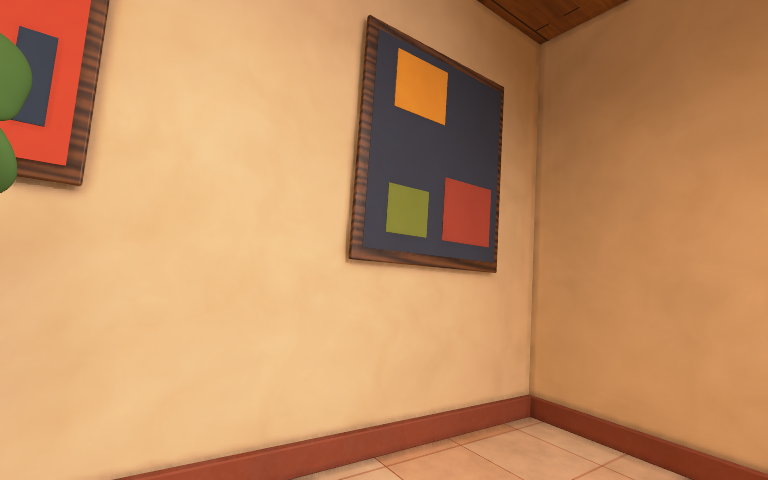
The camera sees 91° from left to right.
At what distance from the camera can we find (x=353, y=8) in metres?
2.11

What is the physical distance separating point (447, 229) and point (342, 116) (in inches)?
36.48

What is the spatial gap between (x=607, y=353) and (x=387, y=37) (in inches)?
95.20

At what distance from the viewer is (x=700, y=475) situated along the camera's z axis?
78.74 inches

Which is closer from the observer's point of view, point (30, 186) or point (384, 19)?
point (30, 186)

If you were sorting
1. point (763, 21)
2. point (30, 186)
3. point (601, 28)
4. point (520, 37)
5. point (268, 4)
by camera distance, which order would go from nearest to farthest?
point (30, 186)
point (268, 4)
point (763, 21)
point (601, 28)
point (520, 37)

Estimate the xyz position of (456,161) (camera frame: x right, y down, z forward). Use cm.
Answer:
(47.0, -50.9, 244.7)

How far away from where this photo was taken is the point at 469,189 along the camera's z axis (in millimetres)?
2499

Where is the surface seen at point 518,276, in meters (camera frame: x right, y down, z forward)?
(1.029, 0.279, 2.886)

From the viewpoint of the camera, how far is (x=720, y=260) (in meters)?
2.07

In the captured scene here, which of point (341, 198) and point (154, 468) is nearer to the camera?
point (154, 468)

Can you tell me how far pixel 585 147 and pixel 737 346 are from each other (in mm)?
1510

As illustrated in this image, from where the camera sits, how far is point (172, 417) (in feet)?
5.03

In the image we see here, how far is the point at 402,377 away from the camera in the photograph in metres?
2.21

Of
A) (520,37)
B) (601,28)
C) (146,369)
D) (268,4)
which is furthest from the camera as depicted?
(520,37)

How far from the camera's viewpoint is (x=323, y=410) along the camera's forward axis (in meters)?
1.92

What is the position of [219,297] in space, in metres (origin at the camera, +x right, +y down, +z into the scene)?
(-0.721, 0.252, 1.652)

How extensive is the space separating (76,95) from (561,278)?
9.601ft

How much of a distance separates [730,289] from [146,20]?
3.09 m

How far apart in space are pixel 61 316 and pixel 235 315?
598 mm

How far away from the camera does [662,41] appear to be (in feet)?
7.95

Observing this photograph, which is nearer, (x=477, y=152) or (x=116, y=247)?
(x=116, y=247)

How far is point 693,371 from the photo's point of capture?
211.1 cm
